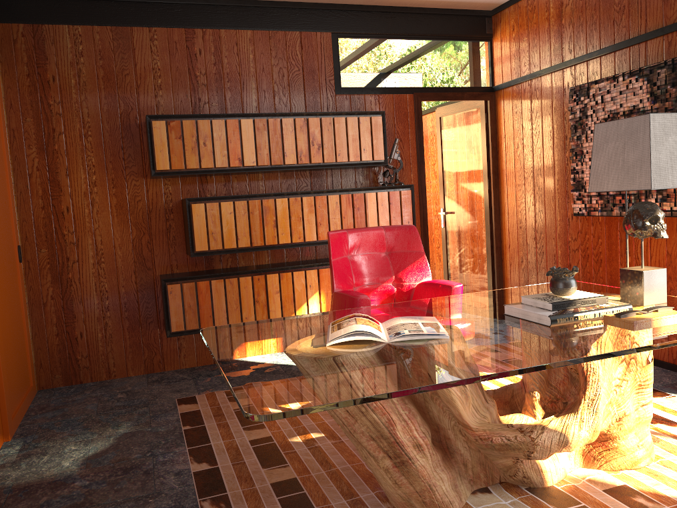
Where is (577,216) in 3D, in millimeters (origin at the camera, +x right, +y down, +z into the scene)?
(1666, -262, 4117)

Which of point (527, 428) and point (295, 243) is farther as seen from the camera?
point (295, 243)

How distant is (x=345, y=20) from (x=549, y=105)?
1.63 m

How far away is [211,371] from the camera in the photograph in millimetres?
4105

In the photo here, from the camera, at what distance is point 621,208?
3650mm

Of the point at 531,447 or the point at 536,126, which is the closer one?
the point at 531,447

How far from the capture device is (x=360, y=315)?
2277 millimetres

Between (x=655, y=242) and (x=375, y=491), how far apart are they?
236cm

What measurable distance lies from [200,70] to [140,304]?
1685mm

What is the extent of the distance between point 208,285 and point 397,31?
243 centimetres

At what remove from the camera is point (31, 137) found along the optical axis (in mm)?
3818

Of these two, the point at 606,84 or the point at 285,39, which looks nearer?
the point at 606,84

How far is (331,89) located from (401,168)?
80 centimetres

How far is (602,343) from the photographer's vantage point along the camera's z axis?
1832 millimetres

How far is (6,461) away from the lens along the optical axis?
9.22ft

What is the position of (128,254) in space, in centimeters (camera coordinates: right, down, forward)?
(-144, 0, 406)

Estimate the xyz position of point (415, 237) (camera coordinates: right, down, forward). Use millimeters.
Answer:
(449, -99, 3436)

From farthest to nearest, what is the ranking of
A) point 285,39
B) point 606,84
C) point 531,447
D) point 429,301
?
1. point 285,39
2. point 606,84
3. point 429,301
4. point 531,447

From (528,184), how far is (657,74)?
139 cm

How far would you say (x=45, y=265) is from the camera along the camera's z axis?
12.8 feet

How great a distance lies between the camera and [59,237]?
154 inches

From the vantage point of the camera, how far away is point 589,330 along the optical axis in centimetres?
201

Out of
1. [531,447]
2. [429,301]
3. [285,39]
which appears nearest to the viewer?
[531,447]
